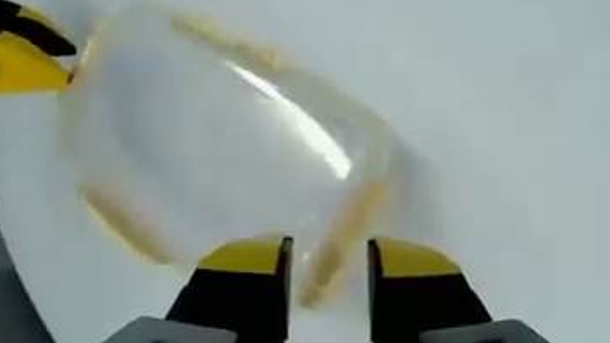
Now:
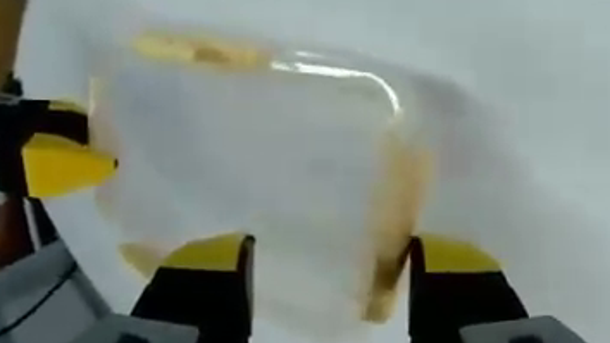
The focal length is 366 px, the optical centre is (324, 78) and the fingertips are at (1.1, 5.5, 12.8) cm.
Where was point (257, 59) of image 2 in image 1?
[258, 57]
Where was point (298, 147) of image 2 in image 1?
[270, 147]
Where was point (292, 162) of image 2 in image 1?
[259, 159]
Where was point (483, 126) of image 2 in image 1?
[428, 178]
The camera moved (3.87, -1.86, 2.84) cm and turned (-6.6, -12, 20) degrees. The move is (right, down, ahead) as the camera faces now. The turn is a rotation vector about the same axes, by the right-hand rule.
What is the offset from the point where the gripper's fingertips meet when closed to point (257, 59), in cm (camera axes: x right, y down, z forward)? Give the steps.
In image 1: (258, 57)
Lens distortion: small
Without the rotation = (258, 57) rotated by (6.6, 12, -20) degrees = (323, 26)
Disparity in x = 323 - 257 = 66 px
Pixels from centre = 323 - 324 = -1 px
Depth = (focal length · move right - pixels from centre · move ahead) / disparity = (366 · 3.87 - (-1) · 2.84) / 66 = (1416.42 - (-2.84)) / 66 = 1419.26 / 66 = 21.5 cm
Right of the camera = (x - centre x) · depth / focal length = (257 - 324) · 21.5 / 366 = -3.9 cm
Down from the camera = (y - centre y) · depth / focal length = (59 - 78) · 21.5 / 366 = -1.1 cm
Offset = (right, down, depth) - fingertips = (-3.9, -1.1, 21.5) - (1.1, 5.5, 12.8) = (-5.0, -6.6, 8.7) cm
Between the fingers? no
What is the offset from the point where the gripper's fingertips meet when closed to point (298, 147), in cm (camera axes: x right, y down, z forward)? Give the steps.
In image 1: (270, 147)
Lens distortion: small
Without the rotation = (270, 147) rotated by (6.6, 12, -20) degrees = (365, 105)
Disparity in x = 365 - 298 = 67 px
Pixels from centre = 365 - 324 = 41 px
Depth = (focal length · move right - pixels from centre · move ahead) / disparity = (366 · 3.87 - 41 · 2.84) / 67 = (1416.42 - 116.44) / 67 = 1299.98 / 67 = 19.4 cm
Right of the camera = (x - centre x) · depth / focal length = (298 - 324) · 19.4 / 366 = -1.4 cm
Down from the camera = (y - centre y) · depth / focal length = (147 - 78) · 19.4 / 366 = 3.7 cm
Offset = (right, down, depth) - fingertips = (-1.4, 3.7, 19.4) - (1.1, 5.5, 12.8) = (-2.5, -1.8, 6.6) cm
Between the fingers? no
